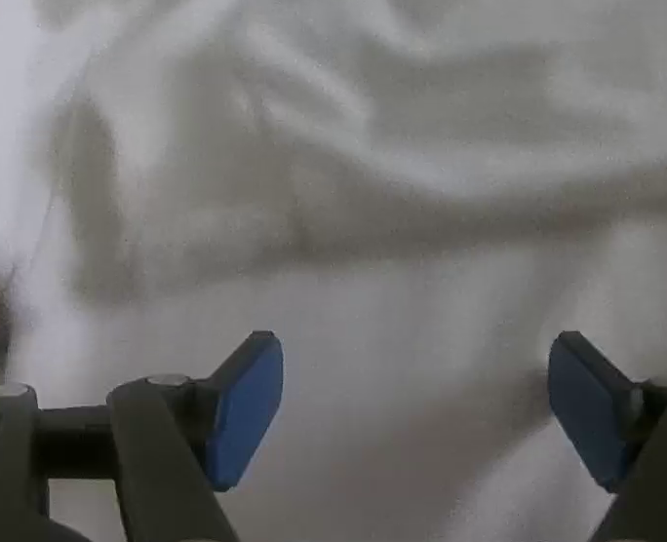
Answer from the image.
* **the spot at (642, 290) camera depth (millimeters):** 172
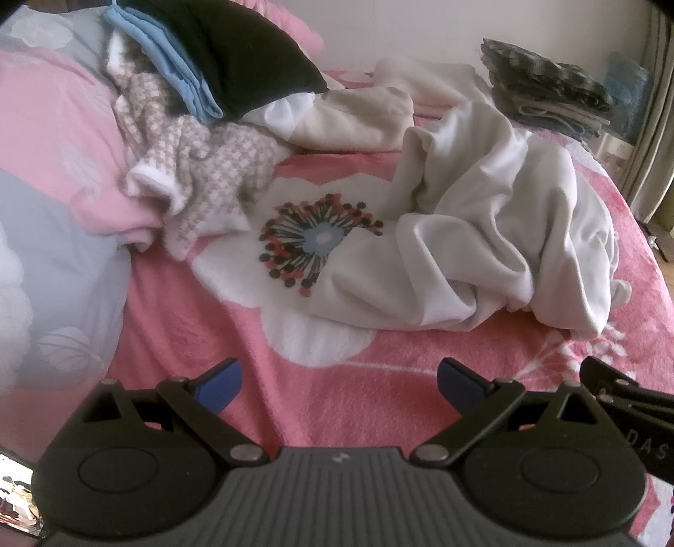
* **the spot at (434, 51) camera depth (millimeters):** 1141
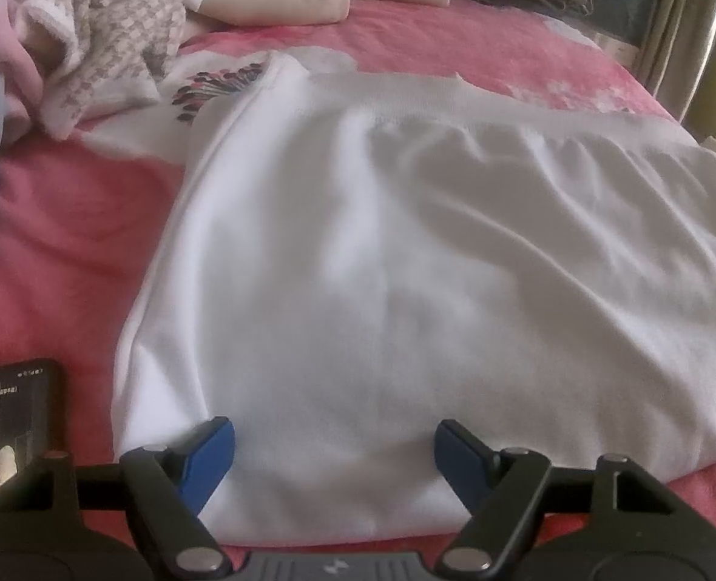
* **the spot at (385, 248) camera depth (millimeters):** 192
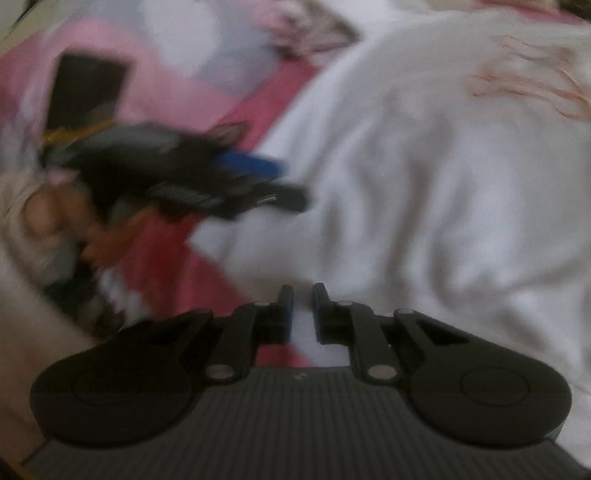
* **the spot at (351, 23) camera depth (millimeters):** 342
